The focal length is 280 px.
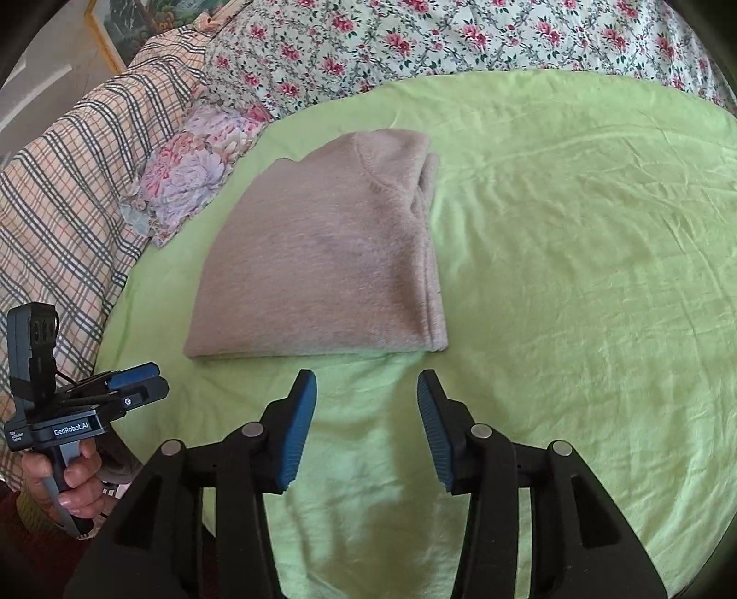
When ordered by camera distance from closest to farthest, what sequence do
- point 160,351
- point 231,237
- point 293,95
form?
1. point 231,237
2. point 160,351
3. point 293,95

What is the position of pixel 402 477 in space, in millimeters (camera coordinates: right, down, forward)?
(20, 94, 134)

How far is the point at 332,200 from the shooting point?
230 mm

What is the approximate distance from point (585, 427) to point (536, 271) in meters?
0.111

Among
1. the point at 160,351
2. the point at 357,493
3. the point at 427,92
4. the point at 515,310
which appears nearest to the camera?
the point at 357,493

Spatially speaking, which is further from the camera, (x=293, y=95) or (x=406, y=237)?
(x=293, y=95)

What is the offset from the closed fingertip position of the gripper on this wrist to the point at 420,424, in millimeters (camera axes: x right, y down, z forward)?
(30, 33, 23)

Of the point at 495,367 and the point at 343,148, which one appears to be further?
the point at 343,148

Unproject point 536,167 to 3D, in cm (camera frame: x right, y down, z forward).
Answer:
(19.0, -15.3, 24.8)

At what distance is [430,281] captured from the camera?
0.562ft

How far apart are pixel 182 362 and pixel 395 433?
0.779 feet

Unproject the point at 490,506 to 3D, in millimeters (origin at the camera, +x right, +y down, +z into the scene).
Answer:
(28, 46, 48)

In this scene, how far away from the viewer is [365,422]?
166mm

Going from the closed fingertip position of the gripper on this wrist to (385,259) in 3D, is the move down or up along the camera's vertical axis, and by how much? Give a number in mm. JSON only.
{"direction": "up", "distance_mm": 67}

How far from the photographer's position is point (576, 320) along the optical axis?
0.135 m

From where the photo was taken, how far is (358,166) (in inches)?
10.25

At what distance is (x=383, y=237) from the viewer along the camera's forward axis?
194 mm

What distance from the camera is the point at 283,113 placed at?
58.2 cm

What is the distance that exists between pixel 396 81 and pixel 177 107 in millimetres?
594

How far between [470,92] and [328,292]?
1.400ft

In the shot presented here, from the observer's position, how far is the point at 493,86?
1.088 feet

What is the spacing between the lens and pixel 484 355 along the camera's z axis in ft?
0.513

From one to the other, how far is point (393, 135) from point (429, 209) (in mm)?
123

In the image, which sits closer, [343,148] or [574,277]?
[574,277]

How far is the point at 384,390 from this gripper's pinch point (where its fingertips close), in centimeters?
5.4

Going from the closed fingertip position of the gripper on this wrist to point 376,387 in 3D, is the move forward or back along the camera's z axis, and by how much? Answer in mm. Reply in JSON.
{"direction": "forward", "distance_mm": 52}

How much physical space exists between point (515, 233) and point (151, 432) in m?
0.401
